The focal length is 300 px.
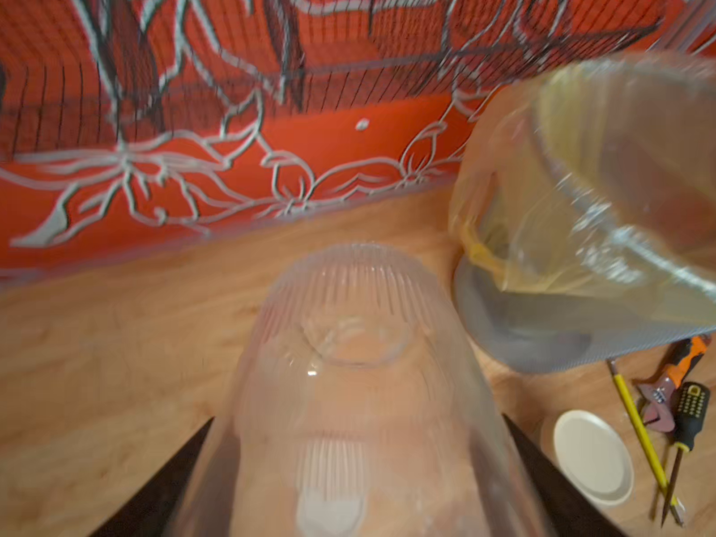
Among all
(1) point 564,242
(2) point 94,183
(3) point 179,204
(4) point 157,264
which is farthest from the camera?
(4) point 157,264

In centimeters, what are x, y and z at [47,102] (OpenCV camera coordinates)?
(-28.4, -14.2, 26.9)

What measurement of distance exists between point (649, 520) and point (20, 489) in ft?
2.364

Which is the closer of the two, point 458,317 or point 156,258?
point 458,317

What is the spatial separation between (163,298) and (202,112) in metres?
0.267

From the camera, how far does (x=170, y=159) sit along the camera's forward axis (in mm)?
360

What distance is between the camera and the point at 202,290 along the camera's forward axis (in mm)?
463

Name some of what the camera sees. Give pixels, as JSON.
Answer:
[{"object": "clear ribbed jar", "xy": [363, 353]}]

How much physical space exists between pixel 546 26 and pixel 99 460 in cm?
76.9

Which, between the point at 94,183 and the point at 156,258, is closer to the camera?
the point at 94,183

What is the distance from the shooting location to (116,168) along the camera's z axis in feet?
1.137

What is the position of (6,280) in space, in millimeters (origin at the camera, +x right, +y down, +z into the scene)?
(-492, 16, 419)

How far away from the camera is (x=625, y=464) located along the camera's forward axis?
1.038ft

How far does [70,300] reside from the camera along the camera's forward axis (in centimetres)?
44.3

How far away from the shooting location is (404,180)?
22.38 inches

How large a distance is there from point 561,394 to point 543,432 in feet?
0.357

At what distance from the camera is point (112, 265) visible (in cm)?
46.3

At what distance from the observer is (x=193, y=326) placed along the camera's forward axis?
436 millimetres
